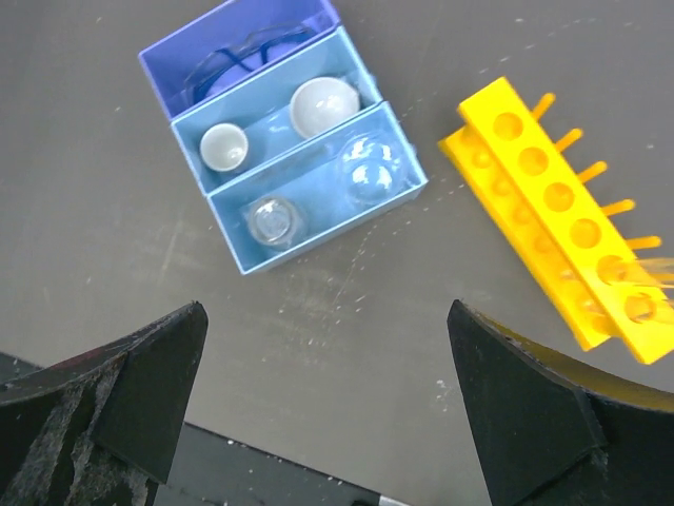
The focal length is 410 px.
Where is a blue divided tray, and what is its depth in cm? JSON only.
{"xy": [305, 176], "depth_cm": 41.1}
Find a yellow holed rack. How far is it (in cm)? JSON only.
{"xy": [565, 237], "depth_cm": 29.6}
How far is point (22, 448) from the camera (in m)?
0.06
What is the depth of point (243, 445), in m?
0.40
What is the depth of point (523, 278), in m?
0.38
